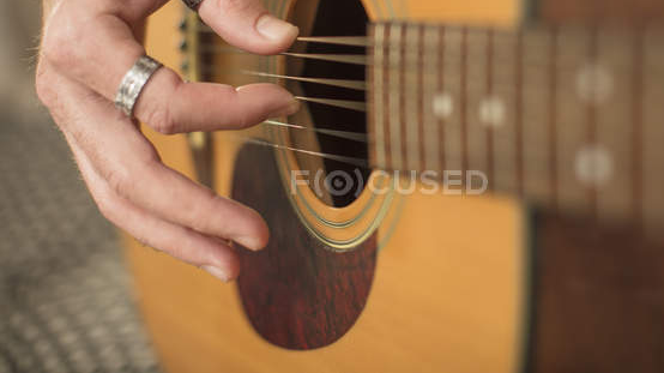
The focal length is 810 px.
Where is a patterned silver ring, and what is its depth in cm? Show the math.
Location: (134, 83)
Edge pixels: (120, 109), (149, 56)
Apparent span = √((149 − 120)² + (109 − 56)²) = 60 px
Actual span ≈ 2.2 cm
Depth = focal length × actual span / apparent span = 810 × 2.2 / 60 = 29.7 cm
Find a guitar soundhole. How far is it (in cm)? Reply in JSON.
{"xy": [349, 124], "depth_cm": 31.4}
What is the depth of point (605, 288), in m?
0.242
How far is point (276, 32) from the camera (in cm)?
28.3
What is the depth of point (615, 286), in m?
0.241
